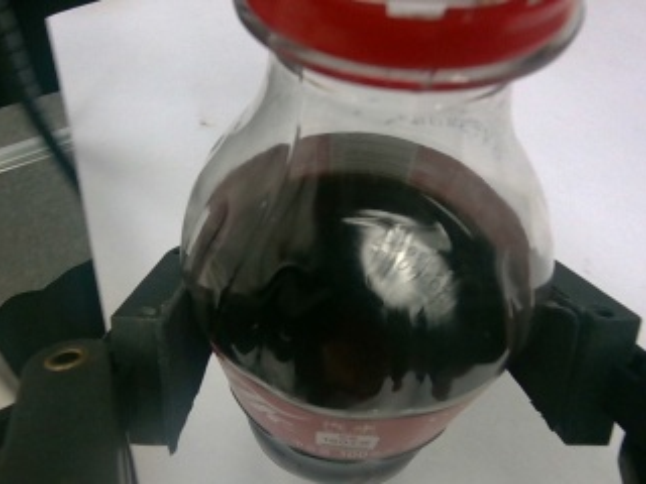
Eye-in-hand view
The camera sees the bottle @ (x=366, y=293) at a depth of 6.4 cm.
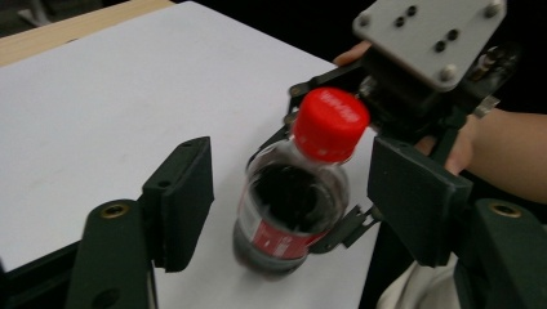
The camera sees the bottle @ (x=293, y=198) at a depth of 15.6 cm.
